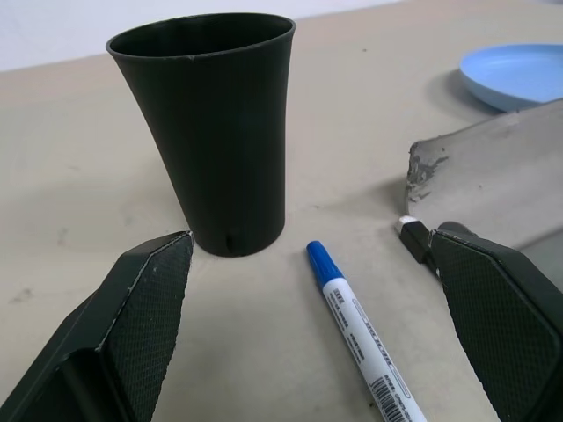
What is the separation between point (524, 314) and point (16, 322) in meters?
0.217

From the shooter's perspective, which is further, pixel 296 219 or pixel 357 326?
pixel 296 219

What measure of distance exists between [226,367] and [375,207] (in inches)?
5.51

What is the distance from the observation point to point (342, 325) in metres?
0.159

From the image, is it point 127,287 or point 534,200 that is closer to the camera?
point 127,287

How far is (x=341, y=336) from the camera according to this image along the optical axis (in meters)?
0.161

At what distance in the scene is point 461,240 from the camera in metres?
0.086

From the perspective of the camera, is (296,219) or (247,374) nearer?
(247,374)

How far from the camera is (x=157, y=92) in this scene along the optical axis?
0.139m

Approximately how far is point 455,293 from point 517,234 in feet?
0.494

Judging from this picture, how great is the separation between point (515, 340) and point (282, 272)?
0.448ft

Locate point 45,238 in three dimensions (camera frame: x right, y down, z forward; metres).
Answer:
(-0.154, 0.017, 0.225)

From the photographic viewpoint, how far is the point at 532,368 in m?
0.061

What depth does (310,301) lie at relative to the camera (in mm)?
178

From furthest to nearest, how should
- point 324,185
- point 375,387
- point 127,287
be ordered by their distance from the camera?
point 324,185
point 375,387
point 127,287

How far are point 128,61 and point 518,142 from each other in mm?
242

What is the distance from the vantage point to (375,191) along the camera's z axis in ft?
0.813

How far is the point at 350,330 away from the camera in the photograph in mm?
155

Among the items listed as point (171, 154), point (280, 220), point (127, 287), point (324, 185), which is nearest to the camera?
point (127, 287)

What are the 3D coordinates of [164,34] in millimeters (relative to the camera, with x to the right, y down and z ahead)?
(-61, -94, 182)

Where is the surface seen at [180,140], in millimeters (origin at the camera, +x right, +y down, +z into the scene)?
(-45, -32, 156)

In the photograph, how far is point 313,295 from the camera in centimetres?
18.0

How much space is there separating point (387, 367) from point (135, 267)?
0.112 m
